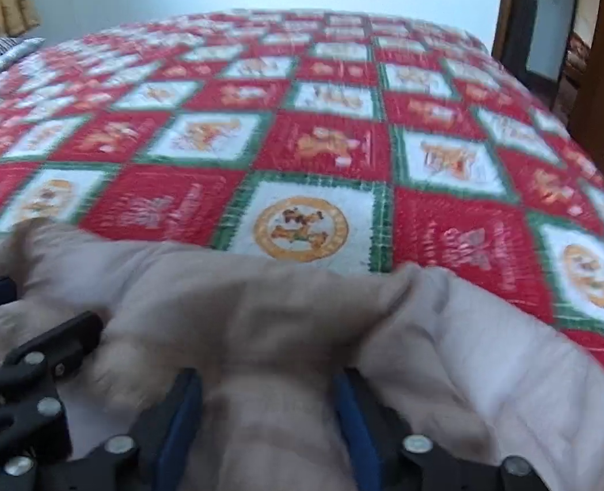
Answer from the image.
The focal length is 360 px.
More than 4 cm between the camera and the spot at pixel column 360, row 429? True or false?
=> True
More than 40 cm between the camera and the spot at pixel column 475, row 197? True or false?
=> False
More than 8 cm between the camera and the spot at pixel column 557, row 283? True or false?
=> True
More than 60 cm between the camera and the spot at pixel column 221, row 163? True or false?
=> False
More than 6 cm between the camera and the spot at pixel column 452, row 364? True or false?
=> True
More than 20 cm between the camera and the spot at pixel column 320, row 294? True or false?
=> False
